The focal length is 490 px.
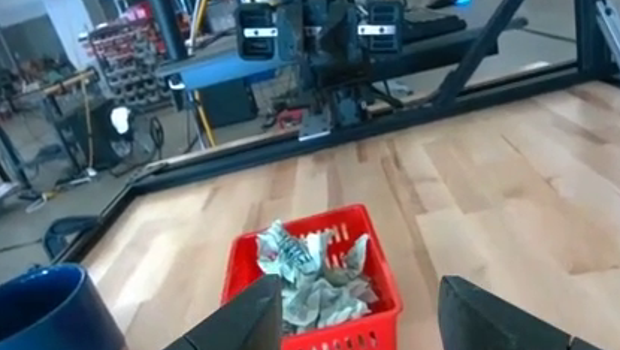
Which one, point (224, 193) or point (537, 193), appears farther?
point (224, 193)

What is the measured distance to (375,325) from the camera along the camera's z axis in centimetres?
23.8

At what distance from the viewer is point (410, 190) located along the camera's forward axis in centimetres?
40.0

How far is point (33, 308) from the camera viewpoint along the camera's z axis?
0.34 metres

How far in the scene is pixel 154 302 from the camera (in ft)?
1.18

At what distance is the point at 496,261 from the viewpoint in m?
0.30

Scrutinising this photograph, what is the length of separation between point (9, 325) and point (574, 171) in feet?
1.39

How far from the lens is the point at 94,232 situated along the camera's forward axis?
1.616 feet

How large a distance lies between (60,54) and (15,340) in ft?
11.09

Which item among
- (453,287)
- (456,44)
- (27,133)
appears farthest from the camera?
(27,133)

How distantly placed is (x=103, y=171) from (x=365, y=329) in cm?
315.2

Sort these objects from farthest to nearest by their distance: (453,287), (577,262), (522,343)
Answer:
(577,262), (453,287), (522,343)

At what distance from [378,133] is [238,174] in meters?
0.16

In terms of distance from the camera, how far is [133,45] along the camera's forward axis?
3.15m

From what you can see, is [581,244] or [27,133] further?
[27,133]

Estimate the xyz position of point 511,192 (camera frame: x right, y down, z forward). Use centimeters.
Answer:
(15.1, 1.3, 35.9)

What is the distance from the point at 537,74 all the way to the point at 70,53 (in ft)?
10.88

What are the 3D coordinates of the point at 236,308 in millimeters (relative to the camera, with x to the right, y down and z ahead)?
(-13, 24, 85)

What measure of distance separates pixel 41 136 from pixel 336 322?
3653mm

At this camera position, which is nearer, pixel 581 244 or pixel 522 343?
pixel 522 343

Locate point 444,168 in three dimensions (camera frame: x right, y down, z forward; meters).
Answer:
(0.116, -0.005, 0.417)

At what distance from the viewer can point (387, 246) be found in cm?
34.3

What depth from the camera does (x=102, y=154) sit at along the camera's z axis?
3.20 m
